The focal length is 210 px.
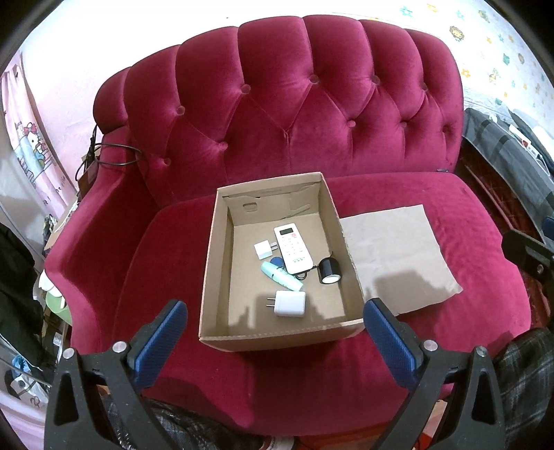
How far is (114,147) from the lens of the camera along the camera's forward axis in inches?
19.18

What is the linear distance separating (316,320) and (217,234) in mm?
231

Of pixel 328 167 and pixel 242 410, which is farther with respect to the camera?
pixel 328 167

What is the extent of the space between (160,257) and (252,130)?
1.333 feet

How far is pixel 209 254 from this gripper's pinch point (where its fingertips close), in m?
0.22

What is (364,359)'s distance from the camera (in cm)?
28.8

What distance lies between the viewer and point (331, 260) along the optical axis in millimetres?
376

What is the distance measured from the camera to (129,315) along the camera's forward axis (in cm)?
39.5

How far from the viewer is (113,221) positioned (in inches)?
18.17

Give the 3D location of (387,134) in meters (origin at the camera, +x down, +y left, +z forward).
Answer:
(-0.302, -0.332, 0.499)

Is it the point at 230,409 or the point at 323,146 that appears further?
the point at 323,146

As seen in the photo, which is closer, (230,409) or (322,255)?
(230,409)

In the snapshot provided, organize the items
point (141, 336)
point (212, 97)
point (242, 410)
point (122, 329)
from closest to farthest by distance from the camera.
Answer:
point (141, 336)
point (242, 410)
point (122, 329)
point (212, 97)

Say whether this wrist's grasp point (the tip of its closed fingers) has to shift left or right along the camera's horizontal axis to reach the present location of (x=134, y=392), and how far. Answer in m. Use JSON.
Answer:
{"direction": "left", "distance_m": 0.042}

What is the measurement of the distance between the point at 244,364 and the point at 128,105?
0.74 metres

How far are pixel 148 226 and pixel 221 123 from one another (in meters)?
0.38

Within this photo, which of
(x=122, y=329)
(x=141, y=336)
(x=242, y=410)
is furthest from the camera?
(x=122, y=329)

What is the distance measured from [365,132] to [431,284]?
1.407 feet

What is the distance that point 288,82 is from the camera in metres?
0.44

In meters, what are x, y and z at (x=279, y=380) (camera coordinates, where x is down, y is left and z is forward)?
(0.227, -0.011, 0.289)

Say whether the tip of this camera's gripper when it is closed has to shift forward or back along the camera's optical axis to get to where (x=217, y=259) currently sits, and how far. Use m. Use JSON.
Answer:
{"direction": "forward", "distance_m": 0.222}

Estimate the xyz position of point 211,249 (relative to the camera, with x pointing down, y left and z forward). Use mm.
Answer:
(17, 100, 340)

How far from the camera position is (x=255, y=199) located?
0.45 metres

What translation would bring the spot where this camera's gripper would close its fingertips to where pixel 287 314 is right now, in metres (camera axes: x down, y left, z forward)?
(0.091, -0.025, 0.212)

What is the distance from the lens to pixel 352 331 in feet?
0.90

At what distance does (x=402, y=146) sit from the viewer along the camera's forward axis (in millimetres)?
519

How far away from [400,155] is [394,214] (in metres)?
0.24
